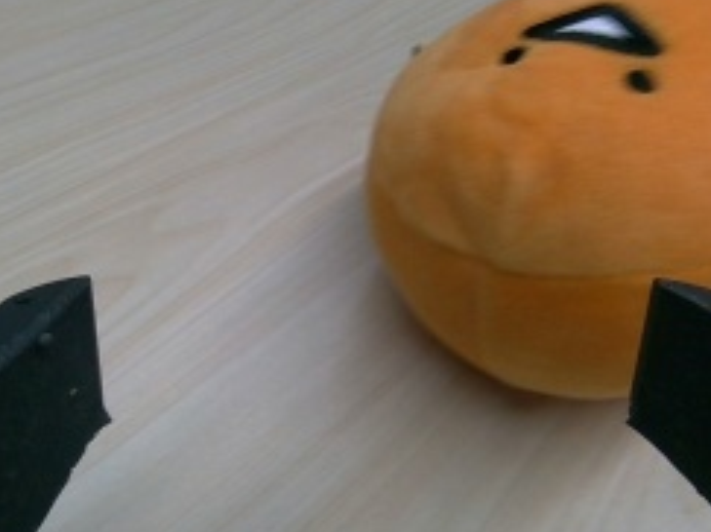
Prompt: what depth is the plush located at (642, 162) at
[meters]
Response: About 0.133 m.

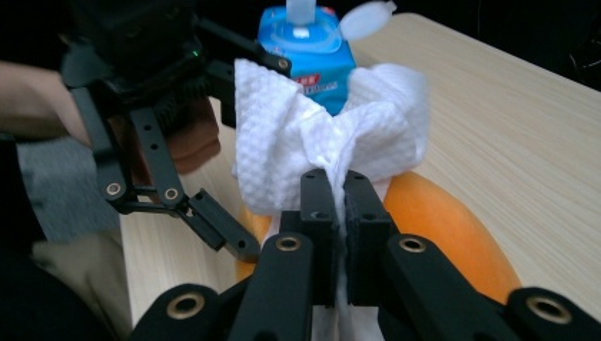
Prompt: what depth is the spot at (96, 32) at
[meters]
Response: About 0.127 m.

